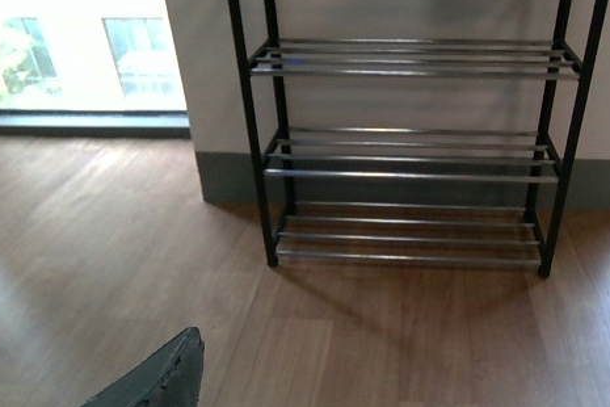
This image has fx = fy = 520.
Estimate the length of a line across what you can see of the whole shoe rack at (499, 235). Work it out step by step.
Physical span ≈ 51.5 cm
Edge pixels: (242, 92), (588, 92)
Apparent span = 588 − 242 = 346 px
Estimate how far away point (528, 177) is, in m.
1.034
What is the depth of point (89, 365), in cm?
76.6
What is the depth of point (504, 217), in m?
1.108
